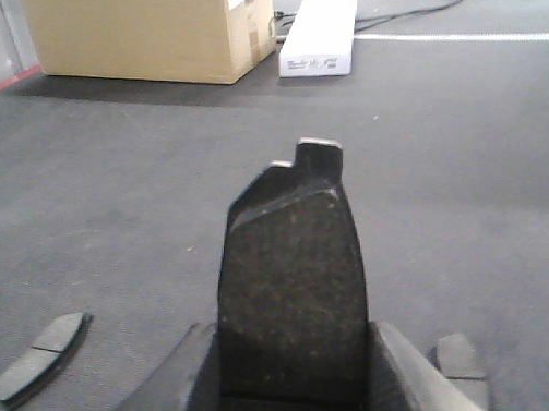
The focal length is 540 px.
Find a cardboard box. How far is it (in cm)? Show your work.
Pixel: (147, 32)
Edges: (32, 33), (273, 33)
Apparent size = 273 − 32 = 241 px
True size ≈ 50.7 cm
Depth = focal length × true size ÷ apparent size = 540 × 50.7 ÷ 241 = 113.6 cm
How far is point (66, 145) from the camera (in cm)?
87.4
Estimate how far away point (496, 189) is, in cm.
66.3
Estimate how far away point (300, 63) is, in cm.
106.7
